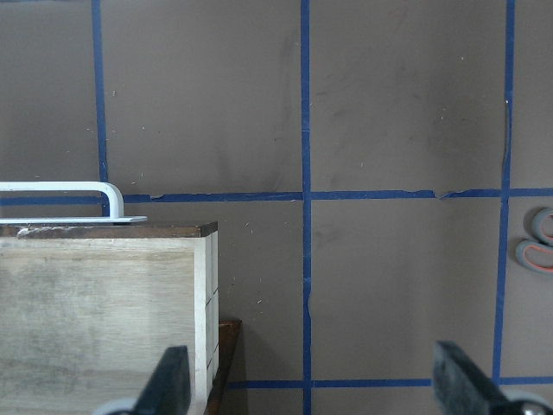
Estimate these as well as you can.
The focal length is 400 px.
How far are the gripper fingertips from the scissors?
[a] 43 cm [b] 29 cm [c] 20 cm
a
